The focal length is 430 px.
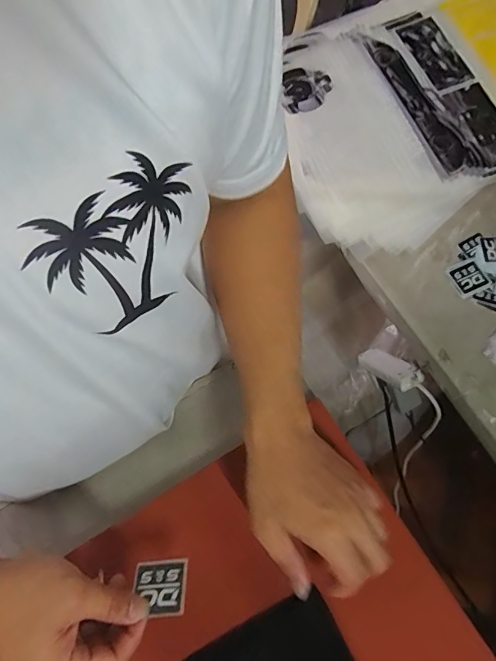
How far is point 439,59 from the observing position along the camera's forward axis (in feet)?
2.38

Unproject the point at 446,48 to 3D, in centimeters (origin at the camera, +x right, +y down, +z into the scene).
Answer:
(33.0, -46.9, 72.7)

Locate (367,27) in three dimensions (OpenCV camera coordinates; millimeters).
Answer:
(204, -518, 748)

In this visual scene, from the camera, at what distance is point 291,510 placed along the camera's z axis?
1.040ft

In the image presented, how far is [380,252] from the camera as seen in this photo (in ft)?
2.04

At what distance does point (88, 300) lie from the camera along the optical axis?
211 millimetres

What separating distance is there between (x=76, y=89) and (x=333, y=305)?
902 mm

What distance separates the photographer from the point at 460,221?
636 millimetres

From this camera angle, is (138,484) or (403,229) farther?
(403,229)

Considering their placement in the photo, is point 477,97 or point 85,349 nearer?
point 85,349

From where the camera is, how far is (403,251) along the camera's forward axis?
621 mm

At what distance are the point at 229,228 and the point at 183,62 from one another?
0.17 m

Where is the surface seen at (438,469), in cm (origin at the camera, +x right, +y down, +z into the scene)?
(61.6, 44.9, 140.0)

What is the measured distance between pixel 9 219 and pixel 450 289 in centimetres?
57.2

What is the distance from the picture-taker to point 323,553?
315 mm

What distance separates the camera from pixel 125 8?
159 mm

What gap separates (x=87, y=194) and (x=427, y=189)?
1.956ft

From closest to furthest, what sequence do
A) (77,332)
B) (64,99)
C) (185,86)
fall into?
(64,99) < (185,86) < (77,332)

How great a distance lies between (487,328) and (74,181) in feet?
1.85

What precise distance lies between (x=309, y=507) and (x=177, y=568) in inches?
4.94

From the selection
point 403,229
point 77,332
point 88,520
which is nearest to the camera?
point 77,332

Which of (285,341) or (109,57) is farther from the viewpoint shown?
(285,341)

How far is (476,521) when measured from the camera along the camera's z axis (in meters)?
1.31
